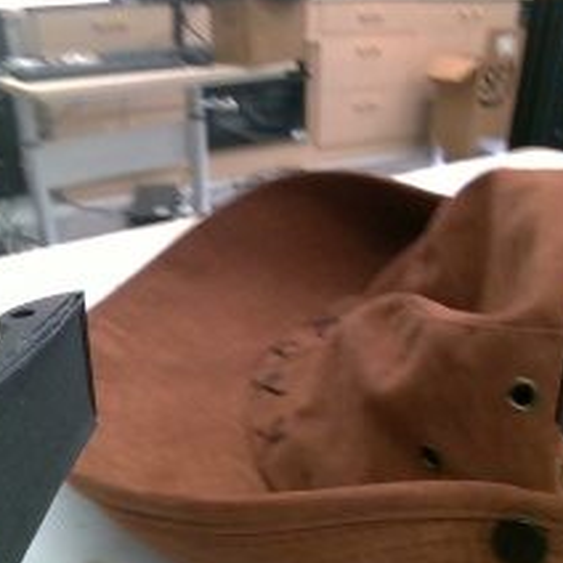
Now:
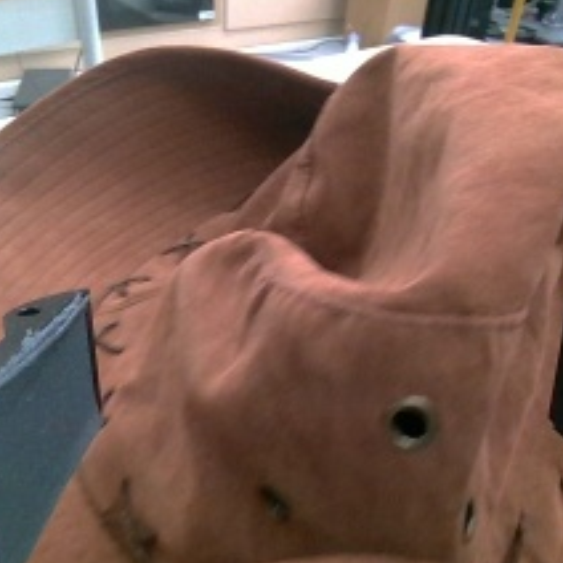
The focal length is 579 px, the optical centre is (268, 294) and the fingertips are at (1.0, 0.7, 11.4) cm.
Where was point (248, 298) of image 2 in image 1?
[405, 332]
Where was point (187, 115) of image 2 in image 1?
[319, 221]
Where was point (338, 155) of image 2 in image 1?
[452, 248]
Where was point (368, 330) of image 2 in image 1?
[494, 337]
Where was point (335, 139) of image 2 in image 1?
[450, 236]
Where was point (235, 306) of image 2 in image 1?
[392, 340]
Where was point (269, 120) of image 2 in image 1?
[389, 226]
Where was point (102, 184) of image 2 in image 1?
[254, 273]
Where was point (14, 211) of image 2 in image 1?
[190, 292]
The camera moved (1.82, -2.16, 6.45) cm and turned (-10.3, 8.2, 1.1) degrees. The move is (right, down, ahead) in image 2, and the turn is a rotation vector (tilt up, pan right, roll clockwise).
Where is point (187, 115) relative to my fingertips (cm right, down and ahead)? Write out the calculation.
Same point in image 1: (319, 221)
Lens distortion: small
Without the rotation = (319, 221) rotated by (10.3, -8.2, -1.1) degrees = (234, 112)
Disparity in x = 234 − 187 = 47 px
Pixels from centre = 234 − 268 = -34 px
Depth = (focal length × move right − pixels from centre × move ahead) ÷ disparity = (579 × 1.82 − (-34) × 6.45) ÷ 47 = (1053.78 − (-219.3)) ÷ 47 = 1273.08 ÷ 47 = 27.1 cm
Right of the camera = (x − centre x) × depth ÷ focal length = (187 − 268) × 27.1 ÷ 579 = -3.8 cm
Down from the camera = (y − centre y) × depth ÷ focal length = (115 − 294) × 27.1 ÷ 579 = -8.4 cm
Offset = (right, down, depth) − fingertips = (-3.8, -8.4, 27.1) − (1.0, 0.7, 11.4) = (-4.8, -9.1, 15.7) cm
Between the fingers? no
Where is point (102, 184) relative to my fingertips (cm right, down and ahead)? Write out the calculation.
Same point in image 1: (254, 273)
Lens distortion: small
Without the rotation = (254, 273) rotated by (10.3, -8.2, -1.1) degrees = (167, 167)
Disparity in x = 167 − 102 = 65 px
Pixels from centre = 167 − 268 = -101 px
Depth = (focal length × move right − pixels from centre × move ahead) ÷ disparity = (579 × 1.82 − (-101) × 6.45) ÷ 65 = (1053.78 − (-651.45)) ÷ 65 = 1705.23 ÷ 65 = 26.2 cm
Right of the camera = (x − centre x) × depth ÷ focal length = (102 − 268) × 26.2 ÷ 579 = -7.5 cm
Down from the camera = (y − centre y) × depth ÷ focal length = (184 − 294) × 26.2 ÷ 579 = -5.0 cm
Offset = (right, down, depth) − fingertips = (-7.5, -5.0, 26.2) − (1.0, 0.7, 11.4) = (-8.5, -5.7, 14.8) cm
Between the fingers? no
